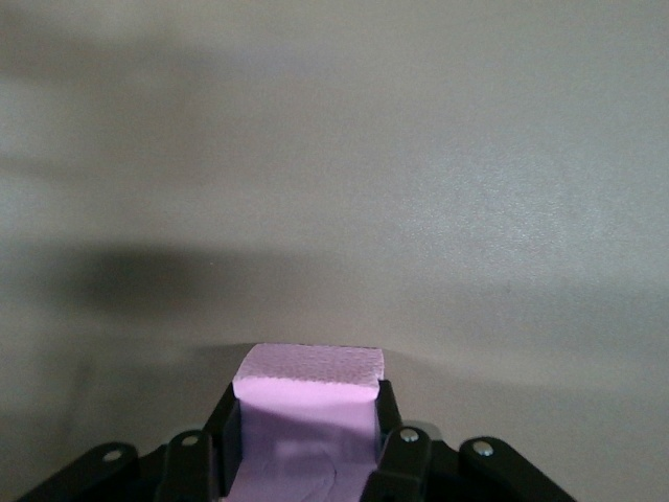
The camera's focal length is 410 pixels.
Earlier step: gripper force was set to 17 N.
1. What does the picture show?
A black gripper is holding a pale pink block in front of a plain grey surface.
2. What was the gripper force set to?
17 N
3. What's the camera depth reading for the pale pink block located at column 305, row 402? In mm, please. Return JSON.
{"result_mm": 140}
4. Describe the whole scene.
A black two-fingered gripper at the bottom of the view holds a pale pink block with a slightly rough top edge. Behind it is a plain greyish surface with soft shadows and a faint sheen. Nothing else stands out in view.
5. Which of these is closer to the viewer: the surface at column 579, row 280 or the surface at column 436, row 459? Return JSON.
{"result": "surface at column 436, row 459"}
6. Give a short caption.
A pink block held between black gripper fingers.
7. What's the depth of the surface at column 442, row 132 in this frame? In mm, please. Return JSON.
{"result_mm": 197}
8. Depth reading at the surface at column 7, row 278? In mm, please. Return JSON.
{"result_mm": 197}
